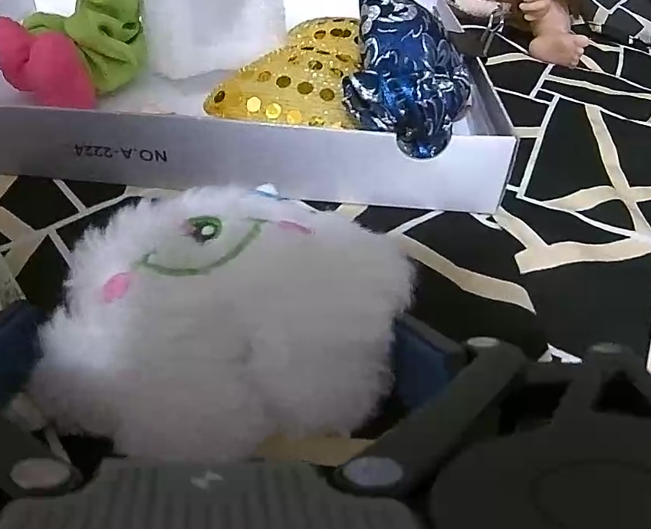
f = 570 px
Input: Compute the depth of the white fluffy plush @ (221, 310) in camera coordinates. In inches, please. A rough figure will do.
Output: I'd estimate 5 in.
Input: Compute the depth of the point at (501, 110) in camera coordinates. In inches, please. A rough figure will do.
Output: I'd estimate 9 in.
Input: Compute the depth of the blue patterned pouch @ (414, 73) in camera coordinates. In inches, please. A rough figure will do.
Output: I'd estimate 8 in.
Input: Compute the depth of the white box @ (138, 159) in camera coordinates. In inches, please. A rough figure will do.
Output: I'd estimate 8 in.
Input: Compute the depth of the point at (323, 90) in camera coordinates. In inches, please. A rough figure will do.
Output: I'd estimate 9 in.
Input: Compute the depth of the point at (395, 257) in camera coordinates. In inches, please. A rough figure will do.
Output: I'd estimate 6 in.
